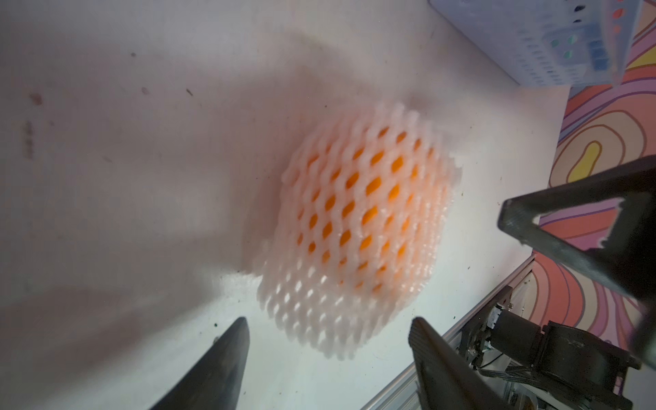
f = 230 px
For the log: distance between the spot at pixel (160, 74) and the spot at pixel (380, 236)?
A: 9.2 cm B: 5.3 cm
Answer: A
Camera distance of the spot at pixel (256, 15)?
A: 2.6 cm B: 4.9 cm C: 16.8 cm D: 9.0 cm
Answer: D
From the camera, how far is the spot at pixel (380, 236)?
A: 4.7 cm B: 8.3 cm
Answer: B
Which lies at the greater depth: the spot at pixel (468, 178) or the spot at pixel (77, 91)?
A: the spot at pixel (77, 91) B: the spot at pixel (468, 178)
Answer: B
